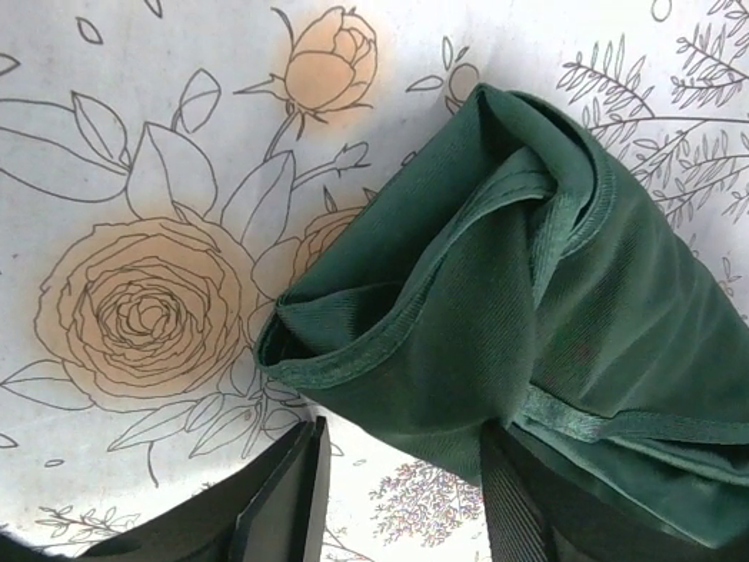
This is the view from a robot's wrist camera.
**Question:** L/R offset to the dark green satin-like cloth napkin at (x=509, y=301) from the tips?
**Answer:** Right: 2.3 cm.

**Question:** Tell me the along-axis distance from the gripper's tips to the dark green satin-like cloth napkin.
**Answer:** 0.8 cm.

